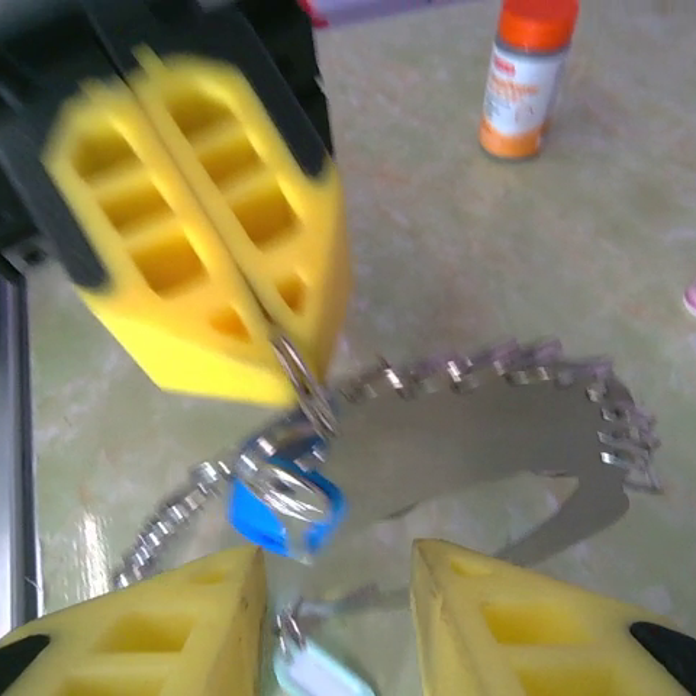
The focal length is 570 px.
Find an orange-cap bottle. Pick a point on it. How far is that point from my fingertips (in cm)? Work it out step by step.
Where the fingertips would meet: at (337, 570), depth ≈ 9.3 cm
Orange-cap bottle: at (534, 28), depth ≈ 37.0 cm
Forward = object depth - fingertip depth = 37.0 - 9.3 = 27.7 cm
Right of the fingertips ≈ 13.5 cm
Down from the fingertips ≈ -24.9 cm
Straight-line distance = √(forward² + right² + down²) = √(27.7² + 13.5² + (-24.9)²) = 39.6 cm
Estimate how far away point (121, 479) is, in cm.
31.0
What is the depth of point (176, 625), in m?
0.072
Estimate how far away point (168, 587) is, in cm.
7.5
